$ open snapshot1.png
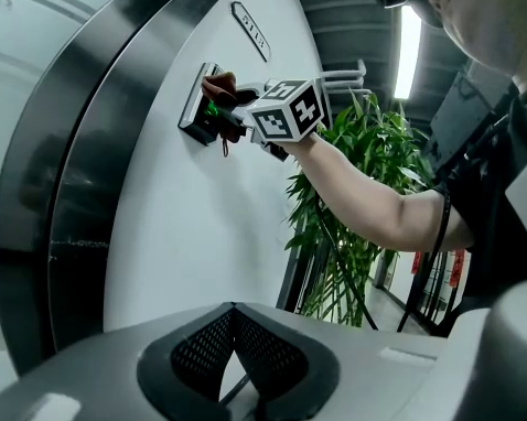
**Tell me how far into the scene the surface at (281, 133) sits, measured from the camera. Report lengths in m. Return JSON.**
{"value_m": 0.241}

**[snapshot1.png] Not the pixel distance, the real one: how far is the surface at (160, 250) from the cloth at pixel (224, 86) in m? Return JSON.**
{"value_m": 0.336}

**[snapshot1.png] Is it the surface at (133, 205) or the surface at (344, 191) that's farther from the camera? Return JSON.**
{"value": "surface at (344, 191)"}

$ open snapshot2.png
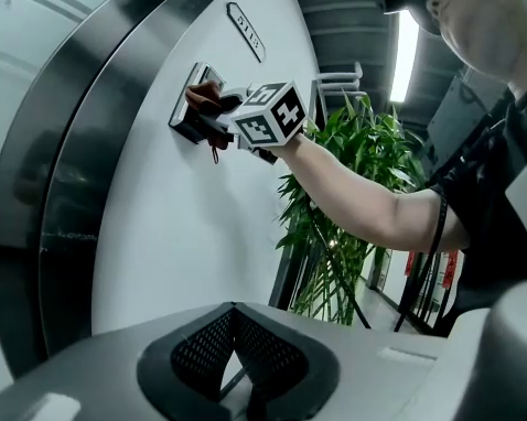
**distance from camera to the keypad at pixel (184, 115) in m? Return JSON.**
{"value_m": 0.283}

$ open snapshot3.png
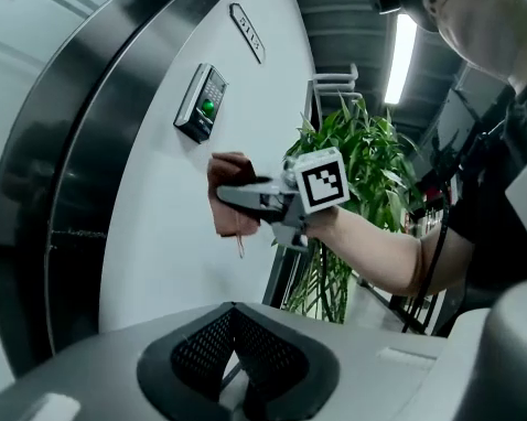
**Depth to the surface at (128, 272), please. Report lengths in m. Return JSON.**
{"value_m": 0.239}

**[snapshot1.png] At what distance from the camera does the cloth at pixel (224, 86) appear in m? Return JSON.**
{"value_m": 0.263}

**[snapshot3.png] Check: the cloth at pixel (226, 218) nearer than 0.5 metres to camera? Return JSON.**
{"value": true}

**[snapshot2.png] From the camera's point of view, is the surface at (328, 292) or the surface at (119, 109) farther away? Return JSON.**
{"value": "surface at (328, 292)"}

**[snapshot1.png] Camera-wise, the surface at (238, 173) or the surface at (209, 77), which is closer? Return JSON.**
{"value": "surface at (209, 77)"}

